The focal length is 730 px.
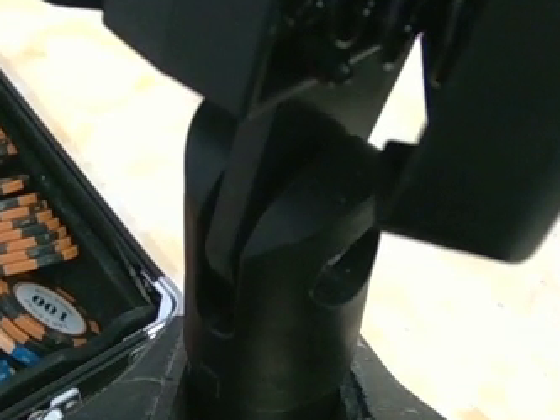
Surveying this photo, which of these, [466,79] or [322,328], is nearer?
[466,79]

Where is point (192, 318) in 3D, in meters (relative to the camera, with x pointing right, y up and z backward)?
(-0.012, -0.015, -0.096)

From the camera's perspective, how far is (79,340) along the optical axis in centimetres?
23.3

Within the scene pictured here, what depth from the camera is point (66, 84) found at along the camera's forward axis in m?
0.347

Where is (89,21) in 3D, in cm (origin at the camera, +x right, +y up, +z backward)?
(-9.9, 9.7, -37.7)

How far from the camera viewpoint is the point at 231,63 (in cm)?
6.3

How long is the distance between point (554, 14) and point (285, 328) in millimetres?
49

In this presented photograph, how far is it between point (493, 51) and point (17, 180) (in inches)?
9.34

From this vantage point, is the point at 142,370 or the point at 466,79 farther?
the point at 142,370

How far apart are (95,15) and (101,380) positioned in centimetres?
22.2

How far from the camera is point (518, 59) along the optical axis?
0.189 ft

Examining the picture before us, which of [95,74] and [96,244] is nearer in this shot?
[96,244]

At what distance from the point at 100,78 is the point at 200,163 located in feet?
0.944

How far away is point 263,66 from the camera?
6.3 centimetres

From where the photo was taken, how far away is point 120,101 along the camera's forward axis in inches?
13.59

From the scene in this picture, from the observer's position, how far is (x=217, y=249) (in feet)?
0.275

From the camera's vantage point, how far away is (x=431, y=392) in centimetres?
27.6

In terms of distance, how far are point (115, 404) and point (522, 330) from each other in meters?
0.239

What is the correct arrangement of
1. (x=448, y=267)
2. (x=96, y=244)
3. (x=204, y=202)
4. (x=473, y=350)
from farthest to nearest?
(x=448, y=267) > (x=473, y=350) > (x=96, y=244) > (x=204, y=202)

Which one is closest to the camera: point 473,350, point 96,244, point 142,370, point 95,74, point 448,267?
point 142,370

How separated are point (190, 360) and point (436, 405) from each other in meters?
0.192

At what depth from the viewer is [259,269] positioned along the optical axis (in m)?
0.082

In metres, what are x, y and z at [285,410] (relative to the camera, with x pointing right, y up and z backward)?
(0.001, -0.029, -0.102)
